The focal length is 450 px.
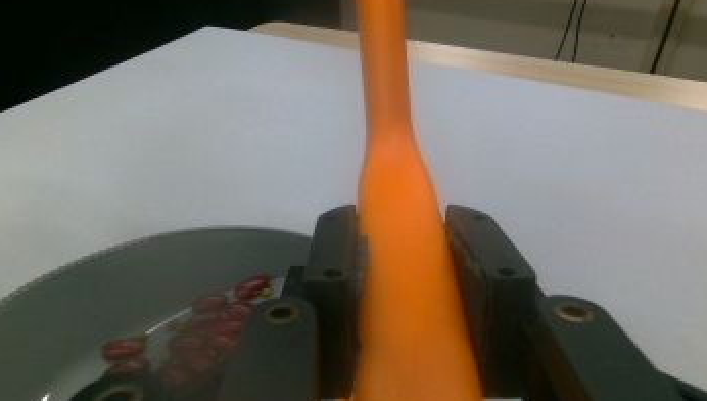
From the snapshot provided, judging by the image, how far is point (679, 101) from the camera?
1.137ft

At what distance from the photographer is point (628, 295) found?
18.3cm

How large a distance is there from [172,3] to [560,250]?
0.87 m

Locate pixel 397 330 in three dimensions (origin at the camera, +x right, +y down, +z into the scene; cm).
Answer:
(0.8, 2.4, 8.1)

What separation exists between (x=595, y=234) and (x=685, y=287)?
0.140ft

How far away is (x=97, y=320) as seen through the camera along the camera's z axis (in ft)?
0.60

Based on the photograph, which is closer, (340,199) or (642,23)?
(340,199)

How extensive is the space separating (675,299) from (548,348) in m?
0.16

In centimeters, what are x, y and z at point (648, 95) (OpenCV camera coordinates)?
(24.2, -8.6, 35.9)

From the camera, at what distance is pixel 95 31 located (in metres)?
0.74

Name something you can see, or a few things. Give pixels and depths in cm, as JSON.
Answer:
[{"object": "brush handle", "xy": [401, 279], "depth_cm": 9.0}]

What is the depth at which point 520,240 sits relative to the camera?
215mm

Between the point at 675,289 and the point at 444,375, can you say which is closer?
the point at 444,375

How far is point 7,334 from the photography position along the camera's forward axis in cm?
16.4

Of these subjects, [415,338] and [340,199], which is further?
[340,199]

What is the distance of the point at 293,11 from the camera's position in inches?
45.10

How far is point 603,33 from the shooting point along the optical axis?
4.018ft
